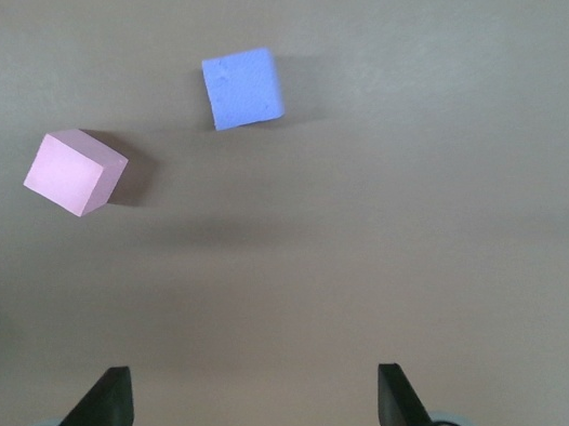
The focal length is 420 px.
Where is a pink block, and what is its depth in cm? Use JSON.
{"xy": [76, 172], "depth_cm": 39.8}
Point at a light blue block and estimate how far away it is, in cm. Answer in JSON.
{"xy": [243, 89], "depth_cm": 36.7}
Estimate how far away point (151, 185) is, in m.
0.460
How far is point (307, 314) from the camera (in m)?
0.490
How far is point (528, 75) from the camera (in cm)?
40.6
